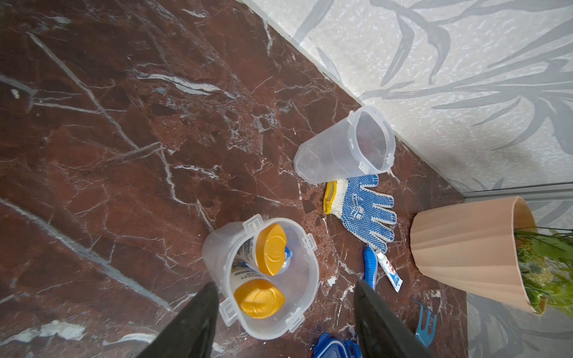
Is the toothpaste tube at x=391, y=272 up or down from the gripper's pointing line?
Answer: down
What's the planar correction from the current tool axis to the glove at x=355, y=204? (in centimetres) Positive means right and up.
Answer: 14.2, -13.9
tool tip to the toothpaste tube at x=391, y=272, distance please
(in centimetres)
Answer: 41.8
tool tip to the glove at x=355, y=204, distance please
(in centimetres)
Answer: 34.0
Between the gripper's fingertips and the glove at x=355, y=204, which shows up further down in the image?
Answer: the gripper's fingertips
